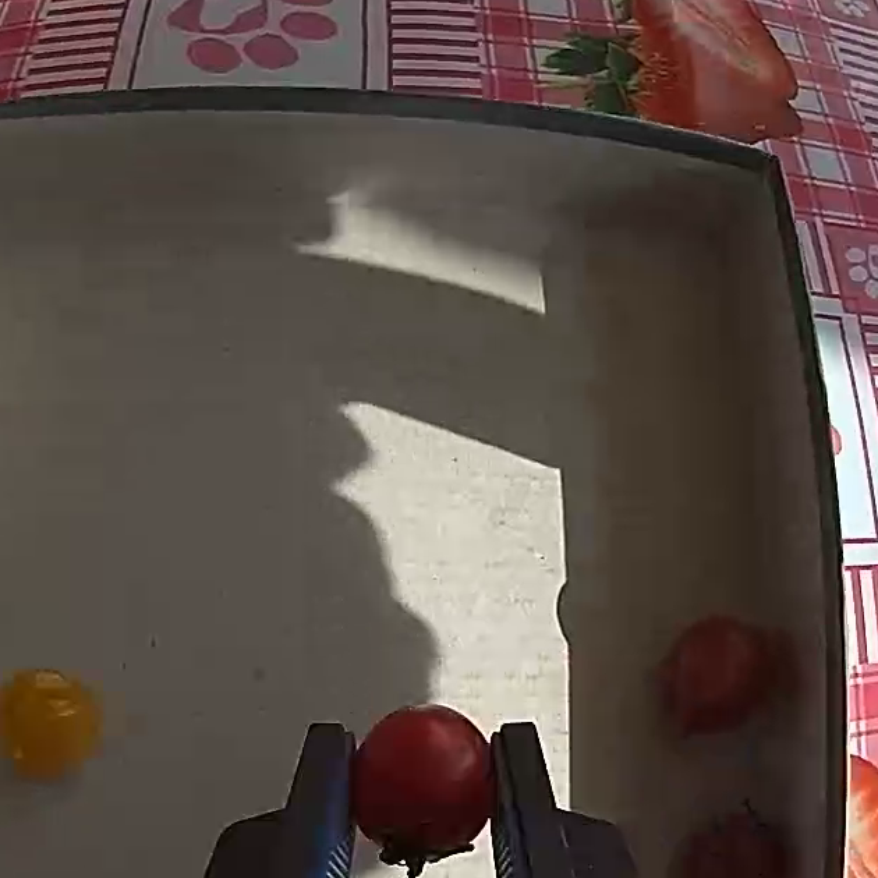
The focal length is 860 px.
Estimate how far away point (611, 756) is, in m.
0.177
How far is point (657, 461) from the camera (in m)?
0.193
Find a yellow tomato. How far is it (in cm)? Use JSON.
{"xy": [46, 724], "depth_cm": 15.0}
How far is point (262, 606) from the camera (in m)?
0.177
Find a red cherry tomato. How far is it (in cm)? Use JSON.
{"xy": [424, 776], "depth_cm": 11.6}
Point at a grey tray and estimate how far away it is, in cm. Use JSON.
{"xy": [278, 135], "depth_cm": 17.8}
